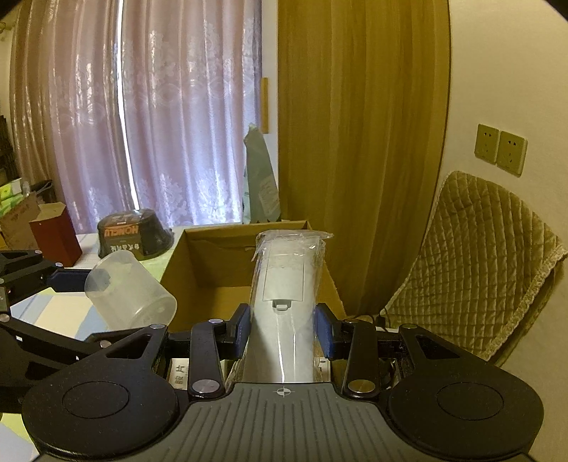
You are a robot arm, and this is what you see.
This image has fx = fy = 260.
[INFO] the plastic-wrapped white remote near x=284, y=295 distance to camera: 14.3 cm.
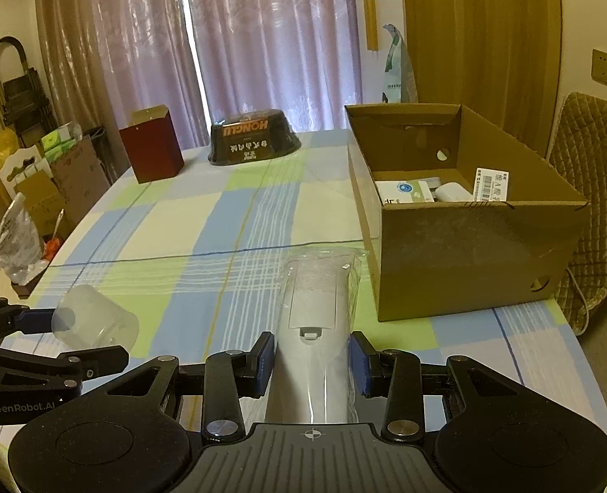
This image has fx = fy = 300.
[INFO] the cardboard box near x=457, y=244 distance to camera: 22.5 cm.
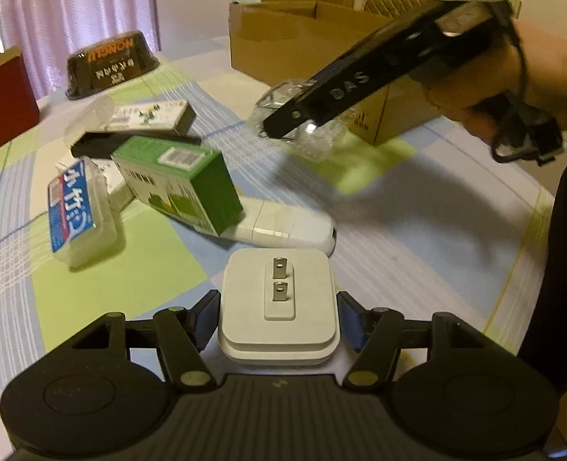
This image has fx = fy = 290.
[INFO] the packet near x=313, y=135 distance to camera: 20.2 cm.
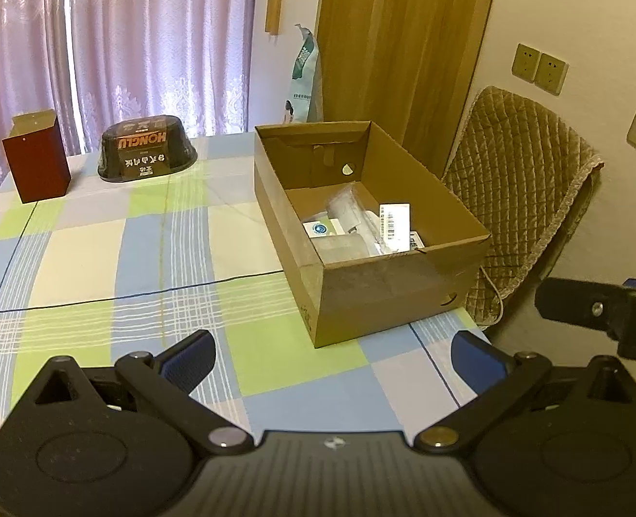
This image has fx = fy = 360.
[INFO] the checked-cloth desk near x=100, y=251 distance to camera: 48.2 cm.
